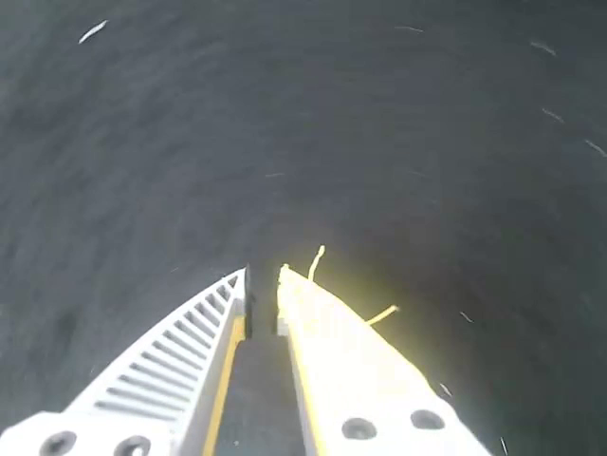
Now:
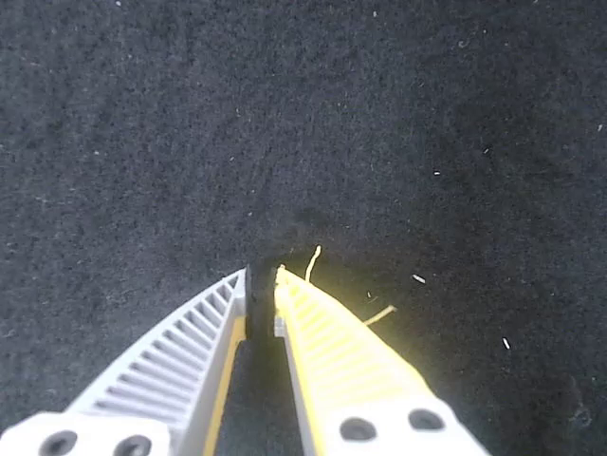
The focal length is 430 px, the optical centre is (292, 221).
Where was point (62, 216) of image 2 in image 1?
hidden
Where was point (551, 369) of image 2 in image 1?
out of view
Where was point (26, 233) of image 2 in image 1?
hidden
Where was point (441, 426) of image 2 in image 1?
on the gripper
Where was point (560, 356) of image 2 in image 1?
out of view
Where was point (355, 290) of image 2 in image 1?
hidden
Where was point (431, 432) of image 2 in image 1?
on the gripper
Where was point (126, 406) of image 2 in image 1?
on the gripper
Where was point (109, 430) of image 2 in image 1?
on the gripper
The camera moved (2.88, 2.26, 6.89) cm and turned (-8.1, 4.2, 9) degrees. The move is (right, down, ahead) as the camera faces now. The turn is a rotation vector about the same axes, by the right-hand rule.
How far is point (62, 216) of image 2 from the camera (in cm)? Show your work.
Same point in image 1: hidden, so can't triangulate
Depth ≈ 13.5 cm
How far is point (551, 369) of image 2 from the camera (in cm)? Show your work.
Same point in image 1: out of view, so can't triangulate
Depth ≈ 13.8 cm
